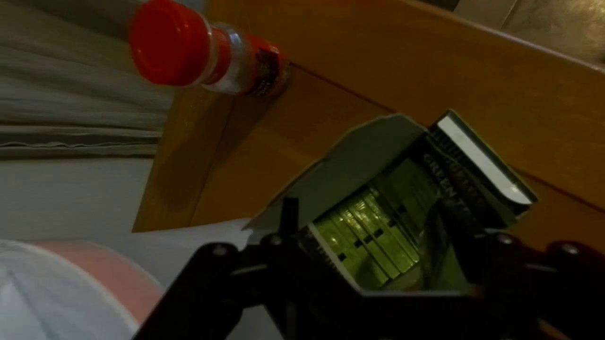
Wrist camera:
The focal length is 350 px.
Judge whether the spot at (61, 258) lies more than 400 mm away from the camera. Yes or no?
No
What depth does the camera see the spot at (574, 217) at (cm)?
24.5 cm from the camera.
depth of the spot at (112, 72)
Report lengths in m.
The spot at (112, 72) sits about 0.727 m away.
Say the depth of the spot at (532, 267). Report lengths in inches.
The depth is 4.2 in.
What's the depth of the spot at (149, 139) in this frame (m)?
Close to 0.909 m.
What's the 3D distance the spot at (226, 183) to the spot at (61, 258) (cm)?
I'd say 20.7 cm.
